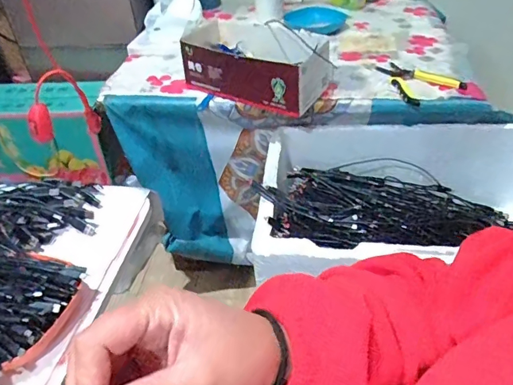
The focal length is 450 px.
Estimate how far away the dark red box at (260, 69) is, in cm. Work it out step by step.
Opposite edges: (180, 40), (329, 82)
True span: about 28.1 cm
Apparent span = sqrt((329 - 180)^2 + (82 - 40)^2) = 155 px
Depth = focal length * true span / apparent span = 450 * 28.1 / 155 = 81.6 cm
